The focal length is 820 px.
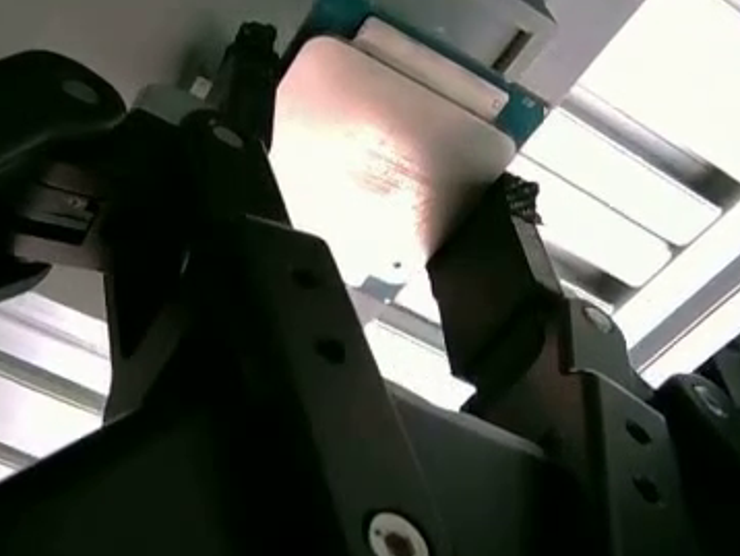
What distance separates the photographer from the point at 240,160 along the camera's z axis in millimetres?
104

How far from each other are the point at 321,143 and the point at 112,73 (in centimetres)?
6.7

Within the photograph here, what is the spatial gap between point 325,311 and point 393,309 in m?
0.153

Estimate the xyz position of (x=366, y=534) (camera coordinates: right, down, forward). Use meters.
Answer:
(0.000, 0.019, 0.064)

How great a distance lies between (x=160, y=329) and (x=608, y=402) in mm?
52

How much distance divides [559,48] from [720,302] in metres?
0.100

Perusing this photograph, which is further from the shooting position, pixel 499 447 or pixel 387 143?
pixel 387 143

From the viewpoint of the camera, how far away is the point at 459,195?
14.6cm

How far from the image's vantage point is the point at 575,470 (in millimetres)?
90

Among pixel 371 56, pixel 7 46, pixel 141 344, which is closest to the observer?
pixel 141 344

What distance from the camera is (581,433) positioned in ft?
0.306

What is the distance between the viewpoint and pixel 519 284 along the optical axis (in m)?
0.132

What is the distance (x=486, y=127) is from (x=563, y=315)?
0.035m

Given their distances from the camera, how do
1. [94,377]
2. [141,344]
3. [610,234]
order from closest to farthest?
[141,344], [610,234], [94,377]

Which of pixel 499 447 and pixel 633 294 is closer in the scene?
pixel 499 447

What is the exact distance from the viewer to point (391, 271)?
0.156m

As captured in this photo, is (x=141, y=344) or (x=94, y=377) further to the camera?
(x=94, y=377)

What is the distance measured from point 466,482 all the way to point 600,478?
0.014m

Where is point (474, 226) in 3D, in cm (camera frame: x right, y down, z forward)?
(1.8, -0.9, 14.7)

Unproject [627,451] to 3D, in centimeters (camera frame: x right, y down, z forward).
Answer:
(2.7, 1.8, 9.2)

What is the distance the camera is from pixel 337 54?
0.127m

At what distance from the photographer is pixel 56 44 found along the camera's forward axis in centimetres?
17.2

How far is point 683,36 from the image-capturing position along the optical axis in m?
0.186
